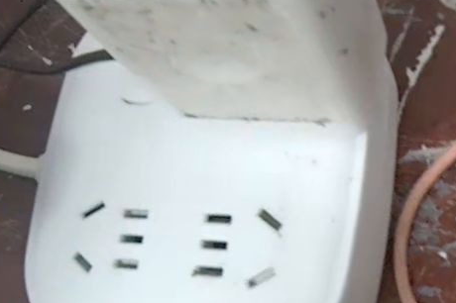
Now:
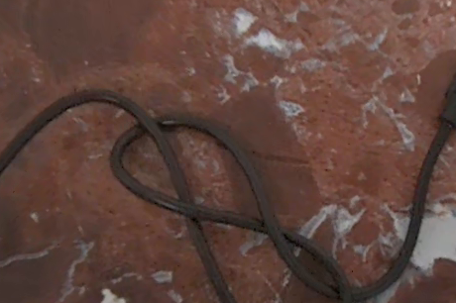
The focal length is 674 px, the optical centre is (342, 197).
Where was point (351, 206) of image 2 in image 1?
out of view
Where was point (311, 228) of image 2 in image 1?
out of view
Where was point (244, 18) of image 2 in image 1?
out of view
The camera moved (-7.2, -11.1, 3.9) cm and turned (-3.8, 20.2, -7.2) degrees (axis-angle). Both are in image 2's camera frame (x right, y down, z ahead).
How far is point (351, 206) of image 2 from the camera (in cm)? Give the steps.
Match in image 1: out of view, so can't triangulate
Estimated depth ≈ 16.5 cm
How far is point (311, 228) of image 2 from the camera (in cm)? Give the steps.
Match in image 1: out of view, so can't triangulate
Estimated depth ≈ 16.4 cm
